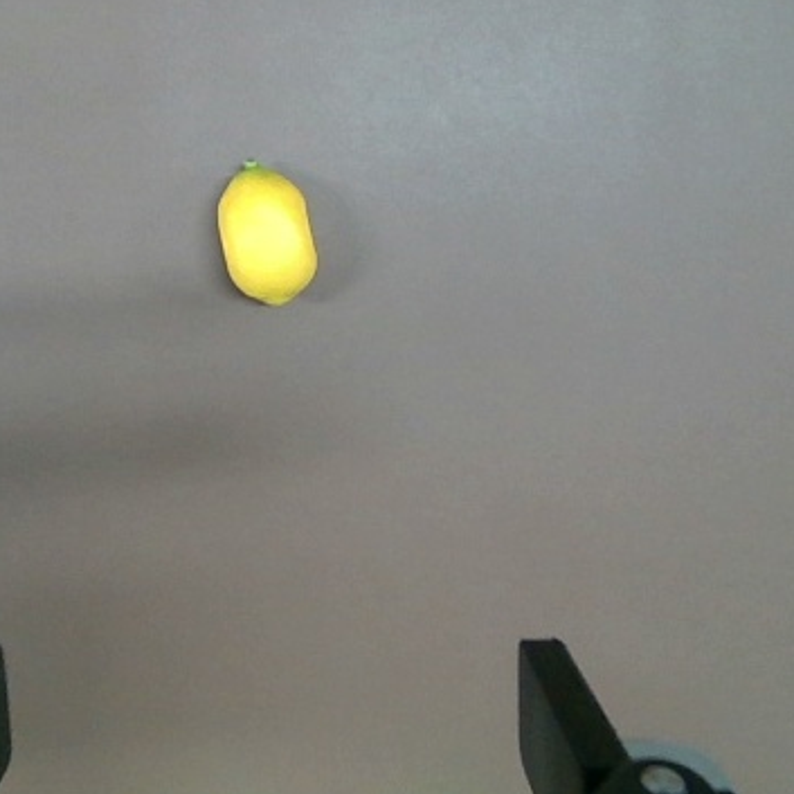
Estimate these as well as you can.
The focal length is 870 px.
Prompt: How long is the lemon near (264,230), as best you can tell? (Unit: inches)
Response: It's 3.6 in long.

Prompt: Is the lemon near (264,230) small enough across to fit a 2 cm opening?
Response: Nope.

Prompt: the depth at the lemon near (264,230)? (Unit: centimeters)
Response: Around 53.0 cm.

